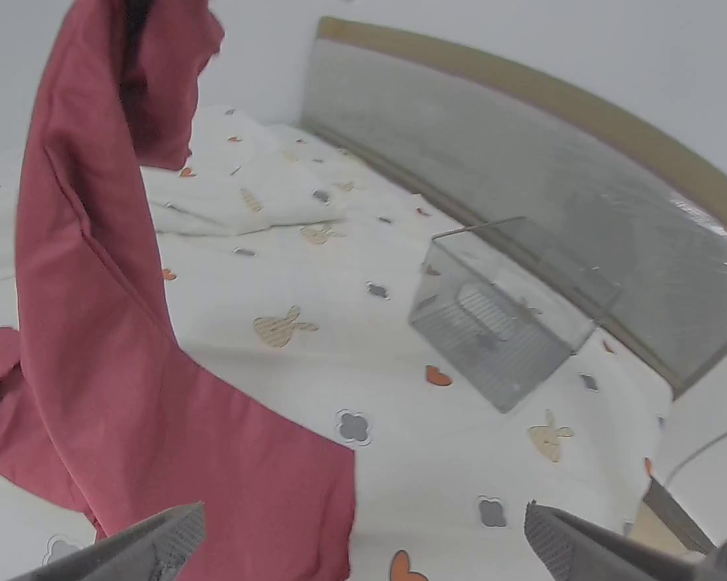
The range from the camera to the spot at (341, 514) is 10.8 in.
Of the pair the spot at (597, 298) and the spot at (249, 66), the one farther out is the spot at (249, 66).
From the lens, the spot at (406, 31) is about 36.6 in away.
